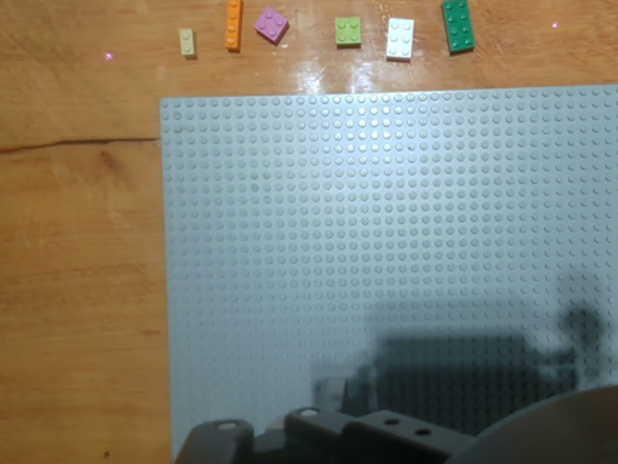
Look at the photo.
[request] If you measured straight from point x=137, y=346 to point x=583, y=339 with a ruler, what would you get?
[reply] 0.292 metres.
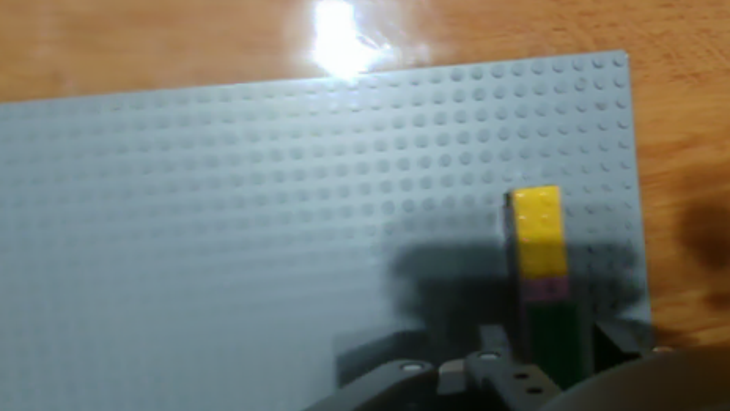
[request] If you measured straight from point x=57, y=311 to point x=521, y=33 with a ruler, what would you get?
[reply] 0.203 metres.
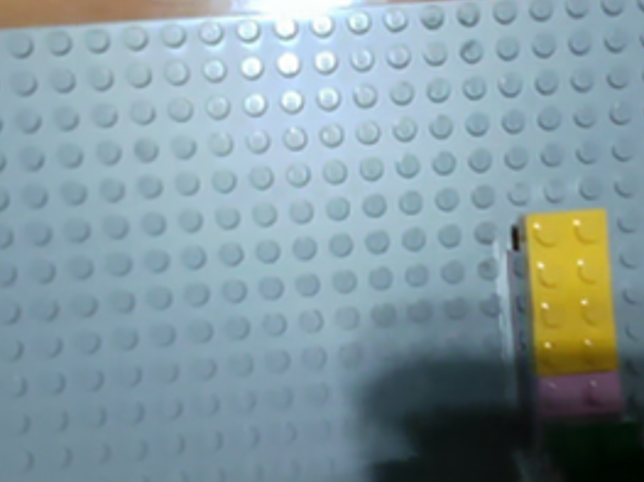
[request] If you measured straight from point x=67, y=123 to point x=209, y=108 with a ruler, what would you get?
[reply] 0.030 metres.
